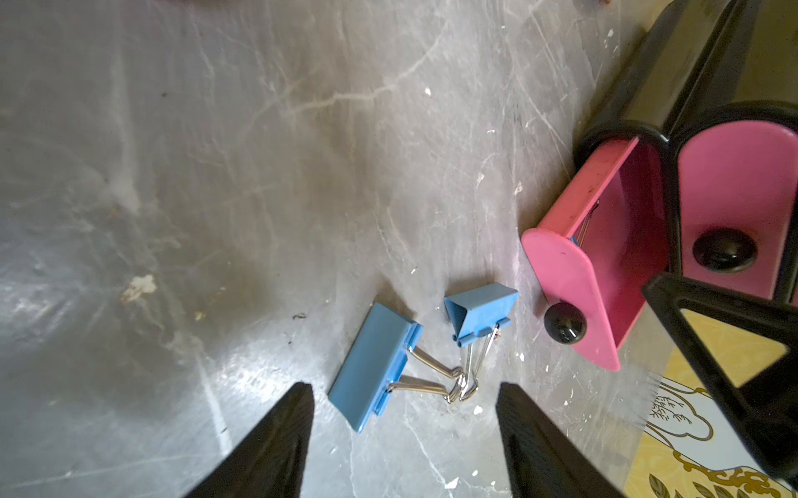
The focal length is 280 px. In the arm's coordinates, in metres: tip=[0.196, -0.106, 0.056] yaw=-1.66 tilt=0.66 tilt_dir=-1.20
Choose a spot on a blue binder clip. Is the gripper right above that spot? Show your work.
Blue binder clip: pixel (478, 308)
Where the gripper would land: (339, 333)
Offset right in the image ≈ 0.080 m
Offset up in the image ≈ -0.002 m
Image right, in the arm's axes = (cos(yaw), sin(yaw)) = (cos(-1.66), sin(-1.66)) = (-0.089, -0.996)
Image up, in the arm's axes = (-sin(yaw), cos(yaw)) = (0.996, -0.089)
Move = offset right × image right + offset up × image up = 0.080 × (-0.089, -0.996) + (-0.002) × (0.996, -0.089) = (-0.009, -0.080) m
New position = tip + move = (0.196, -0.106) + (-0.009, -0.080) = (0.187, -0.186) m
Distance to move = √((-0.009)² + (-0.080)²) = 0.081 m
Lined up (within 0.02 m)? 0.081 ≥ 0.02, so no
